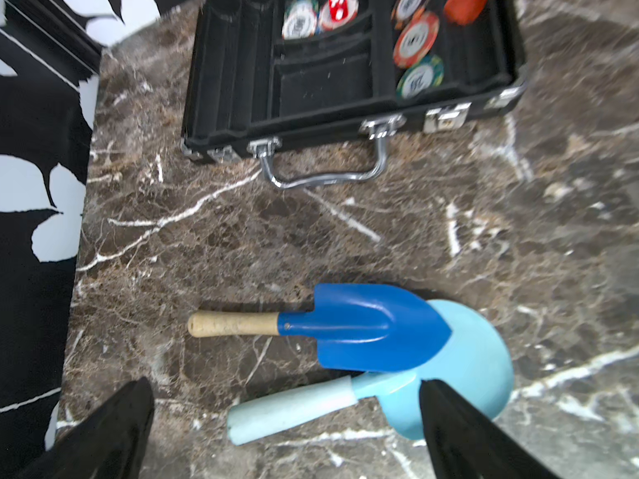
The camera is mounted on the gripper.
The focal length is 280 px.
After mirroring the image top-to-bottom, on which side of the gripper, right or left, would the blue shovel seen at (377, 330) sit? right
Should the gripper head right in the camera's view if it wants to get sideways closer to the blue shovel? yes
